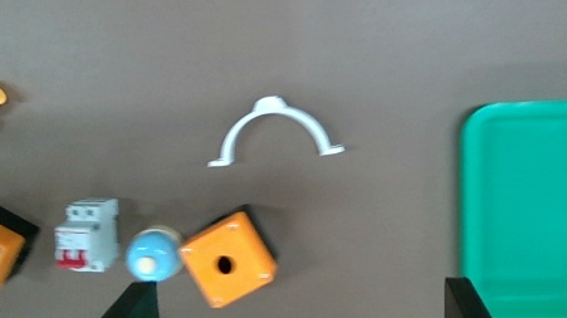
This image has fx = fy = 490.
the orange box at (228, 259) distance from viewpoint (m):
0.531
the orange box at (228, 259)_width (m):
0.084
